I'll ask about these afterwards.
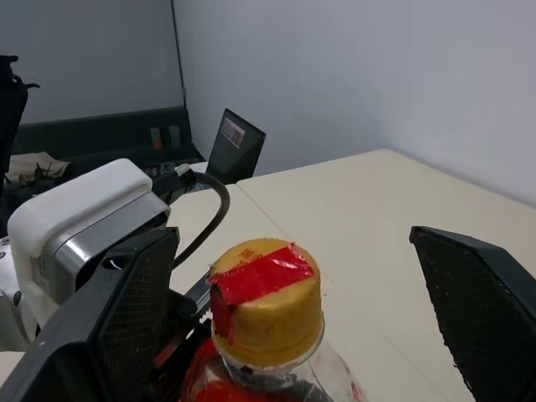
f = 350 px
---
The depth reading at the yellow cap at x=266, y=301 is 3.4 inches.
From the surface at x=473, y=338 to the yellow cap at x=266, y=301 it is 1.8 inches.
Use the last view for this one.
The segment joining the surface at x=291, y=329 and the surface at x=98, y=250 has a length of 2.5 inches.
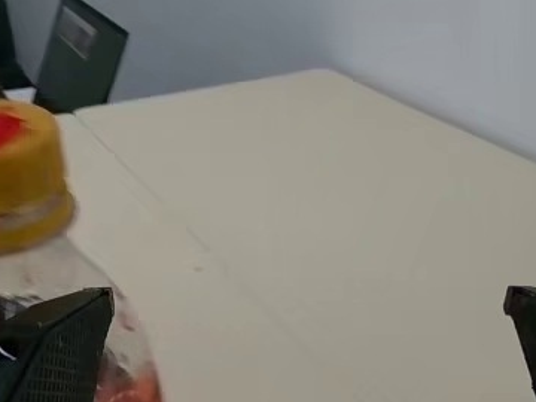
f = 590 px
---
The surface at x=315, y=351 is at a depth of 15.0 inches.
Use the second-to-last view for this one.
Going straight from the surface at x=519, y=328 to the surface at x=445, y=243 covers 1.1 inches.
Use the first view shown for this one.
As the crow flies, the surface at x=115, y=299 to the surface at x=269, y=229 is 19.1 inches.
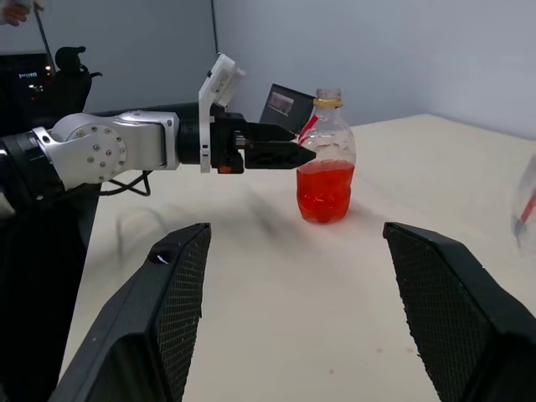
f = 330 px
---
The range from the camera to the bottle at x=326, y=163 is 14.4 inches.
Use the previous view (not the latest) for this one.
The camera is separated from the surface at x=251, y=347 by 14.9 inches.
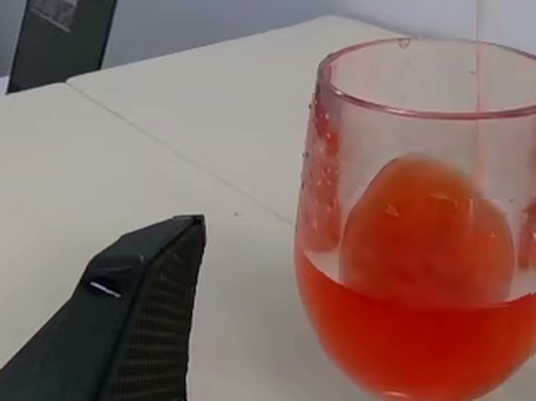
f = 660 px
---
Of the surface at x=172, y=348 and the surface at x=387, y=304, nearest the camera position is the surface at x=172, y=348.
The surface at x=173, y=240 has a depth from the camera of 3.6 inches.
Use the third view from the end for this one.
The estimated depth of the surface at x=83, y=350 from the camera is 3.4 inches.
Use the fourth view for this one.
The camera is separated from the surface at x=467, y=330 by 6.3 inches.
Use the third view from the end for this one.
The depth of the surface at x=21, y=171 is 4.7 inches.
